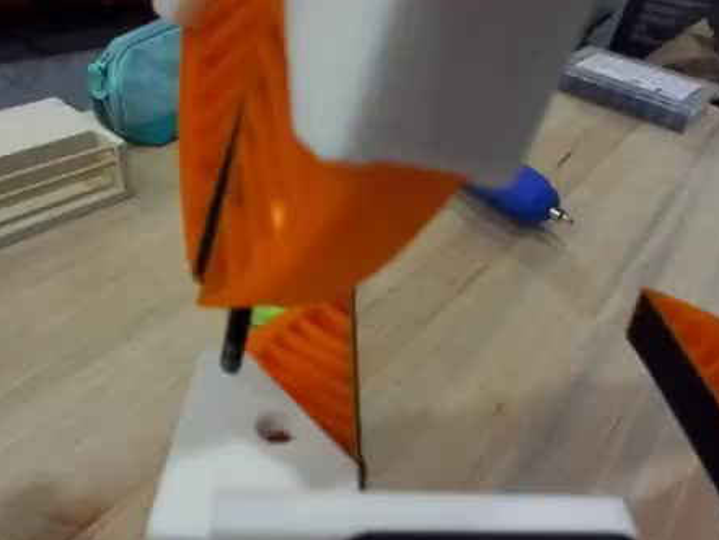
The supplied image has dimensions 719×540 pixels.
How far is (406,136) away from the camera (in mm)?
83

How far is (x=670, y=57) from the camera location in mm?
1402

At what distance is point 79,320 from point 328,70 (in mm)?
368

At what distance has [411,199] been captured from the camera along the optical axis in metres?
0.096

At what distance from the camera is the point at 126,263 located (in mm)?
446

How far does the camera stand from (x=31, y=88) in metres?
1.373

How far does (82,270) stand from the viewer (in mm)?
434

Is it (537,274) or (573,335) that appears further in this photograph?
(537,274)

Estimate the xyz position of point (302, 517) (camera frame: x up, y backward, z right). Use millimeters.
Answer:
(-36, -86, -8)

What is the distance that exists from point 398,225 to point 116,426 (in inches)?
11.34

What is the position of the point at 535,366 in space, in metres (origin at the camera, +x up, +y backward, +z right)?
(-0.066, -0.405, 0.120)

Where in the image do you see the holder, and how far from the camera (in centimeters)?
(240, 451), 12.9 centimeters

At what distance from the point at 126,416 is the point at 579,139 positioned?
1.958ft

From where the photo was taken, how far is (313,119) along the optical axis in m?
0.086

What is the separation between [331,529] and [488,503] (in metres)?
0.022

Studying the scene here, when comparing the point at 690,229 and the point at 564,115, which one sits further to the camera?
the point at 564,115

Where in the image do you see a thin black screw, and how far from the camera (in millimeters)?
(233,335), 123 millimeters

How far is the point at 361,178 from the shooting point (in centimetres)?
9.0

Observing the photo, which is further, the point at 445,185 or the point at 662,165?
the point at 662,165
